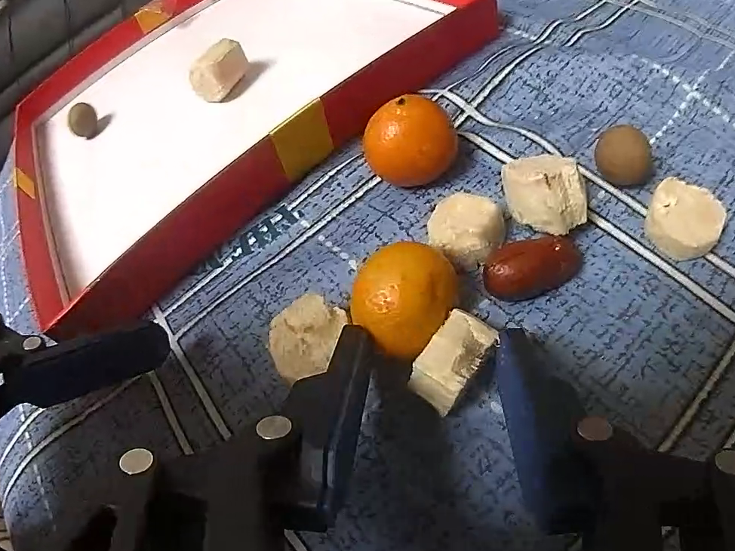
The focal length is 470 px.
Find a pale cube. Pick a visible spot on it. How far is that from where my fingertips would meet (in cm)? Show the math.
Where the fingertips would meet: at (434, 360), depth ≈ 12.9 cm
Pale cube: at (454, 360), depth ≈ 11.2 cm
Ahead = object depth − fingertip depth = 11.2 − 12.9 = -1.7 cm
Right of the fingertips ≈ 0.5 cm
Down from the fingertips ≈ -0.5 cm
Distance = √(ahead² + right² + down²) = √((-1.7)² + 0.5² + (-0.5)²) = 1.8 cm
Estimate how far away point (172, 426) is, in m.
0.130
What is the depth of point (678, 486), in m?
0.062
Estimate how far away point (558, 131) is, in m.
0.179
